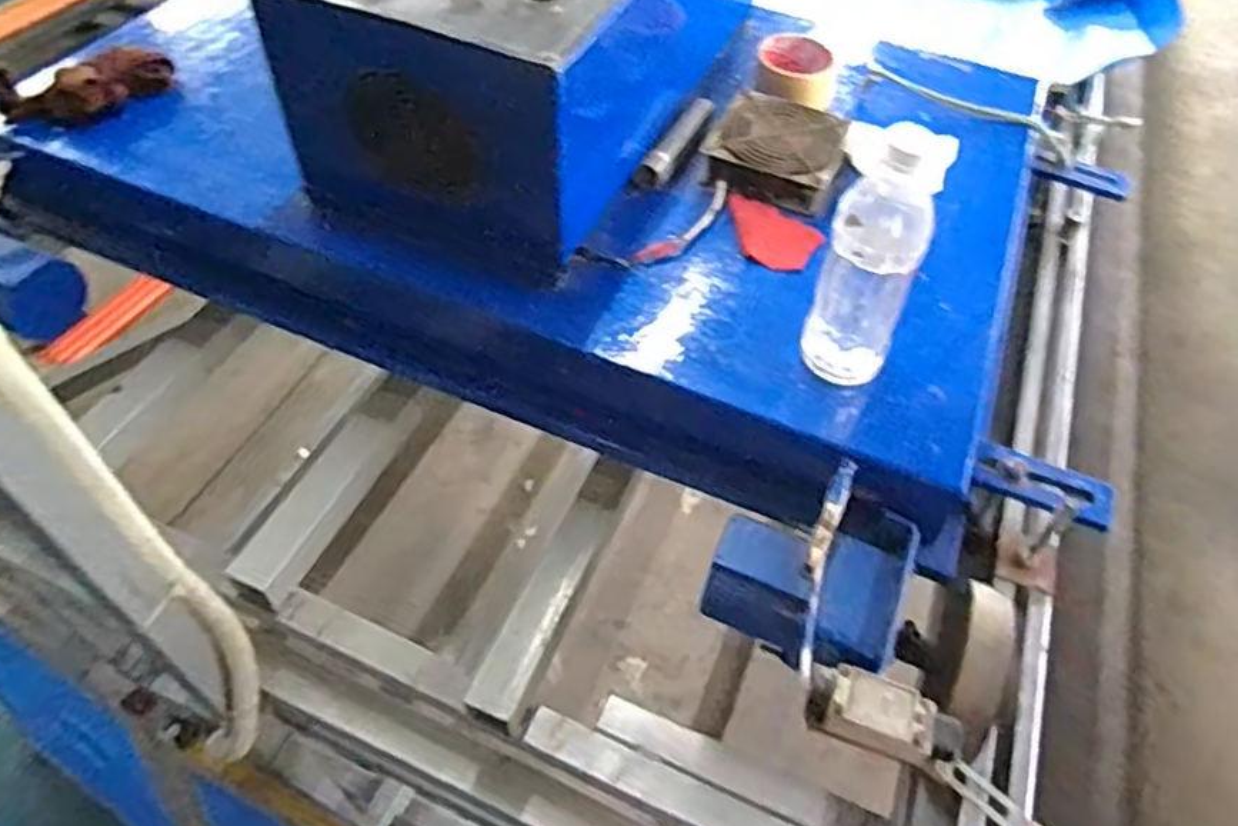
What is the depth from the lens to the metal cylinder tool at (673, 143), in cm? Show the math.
Edge pixels: (712, 101), (641, 189)
True size across the view ≈ 10.8 cm
Apparent size = √((712 − 641)² + (189 − 101)²) = 113 px
Focal length ≈ 860 px
Distance from the camera = focal length × true size / apparent size = 860 × 10.8 / 113 = 82.2 cm
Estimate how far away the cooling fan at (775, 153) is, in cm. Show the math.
Edge pixels: (712, 128), (842, 169)
True size across the view ≈ 12.9 cm
Apparent size = √((842 − 712)² + (169 − 128)²) = 136 px
Distance from the camera = focal length × true size / apparent size = 860 × 12.9 / 136 = 81.6 cm
